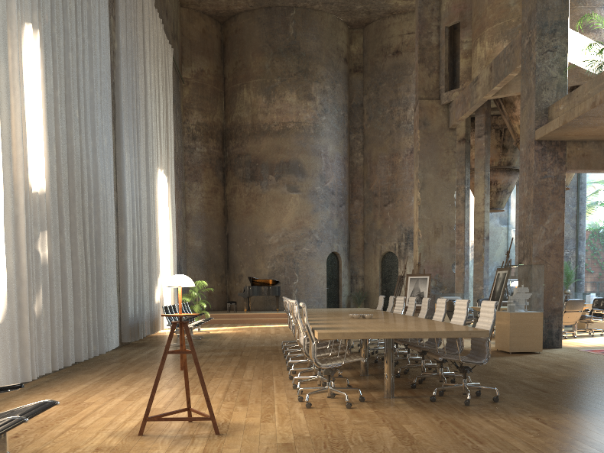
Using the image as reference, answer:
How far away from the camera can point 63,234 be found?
9.64m

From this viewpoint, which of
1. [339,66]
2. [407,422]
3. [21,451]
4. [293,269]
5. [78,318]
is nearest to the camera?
[21,451]

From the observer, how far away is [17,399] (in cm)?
706

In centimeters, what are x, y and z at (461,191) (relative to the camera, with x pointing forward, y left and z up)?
(2072, -483, 104)

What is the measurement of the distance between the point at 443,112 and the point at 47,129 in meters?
13.1

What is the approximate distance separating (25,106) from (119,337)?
20.9 ft

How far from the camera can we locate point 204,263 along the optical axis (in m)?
26.2

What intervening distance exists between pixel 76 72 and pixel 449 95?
1150 cm

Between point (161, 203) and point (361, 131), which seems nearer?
point (161, 203)

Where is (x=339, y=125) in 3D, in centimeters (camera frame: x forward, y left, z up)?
(2717, -146, 384)

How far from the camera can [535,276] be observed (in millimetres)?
55060

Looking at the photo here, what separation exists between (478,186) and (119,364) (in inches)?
469

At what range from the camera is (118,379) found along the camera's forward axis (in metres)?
8.65

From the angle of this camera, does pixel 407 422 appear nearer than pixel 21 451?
No

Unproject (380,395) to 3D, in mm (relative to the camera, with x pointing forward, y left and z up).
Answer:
(7070, -848, -1812)

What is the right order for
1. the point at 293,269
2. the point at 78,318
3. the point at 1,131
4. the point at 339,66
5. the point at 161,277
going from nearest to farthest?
the point at 1,131, the point at 78,318, the point at 161,277, the point at 293,269, the point at 339,66

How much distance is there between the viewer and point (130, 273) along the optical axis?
46.9 feet

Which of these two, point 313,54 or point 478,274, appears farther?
point 313,54

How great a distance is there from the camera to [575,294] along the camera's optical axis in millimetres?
51616

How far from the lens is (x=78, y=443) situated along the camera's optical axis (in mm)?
4943

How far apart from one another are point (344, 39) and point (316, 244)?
8.20 m

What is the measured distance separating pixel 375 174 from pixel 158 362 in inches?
708

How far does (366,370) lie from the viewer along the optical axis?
8.72m
